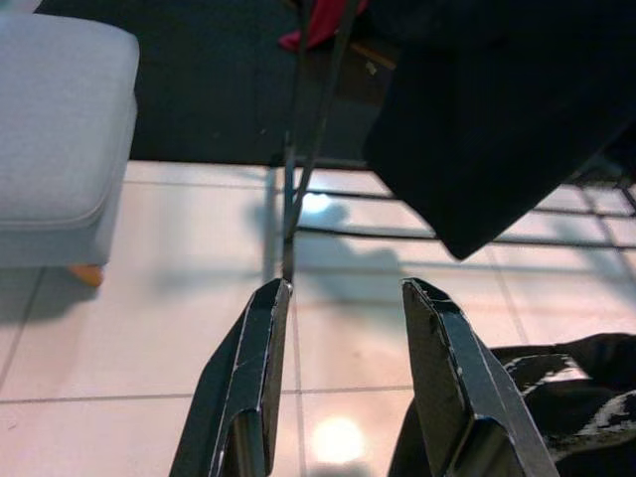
the surface at (86, 148) depth from viewpoint: 64cm
camera-to-surface at (250, 268) distance: 95cm
the surface at (98, 116) range from camera: 69cm
nearer to lens (the surface at (53, 104) / the surface at (145, 359)): the surface at (53, 104)
Euclidean the surface at (250, 268)–the surface at (86, 148): 43cm
farther from lens, the surface at (326, 220) or the surface at (388, 172): the surface at (326, 220)
Euclidean distance the surface at (145, 359) to the surface at (98, 116): 47cm
the surface at (53, 104)–the surface at (326, 220) distance: 64cm
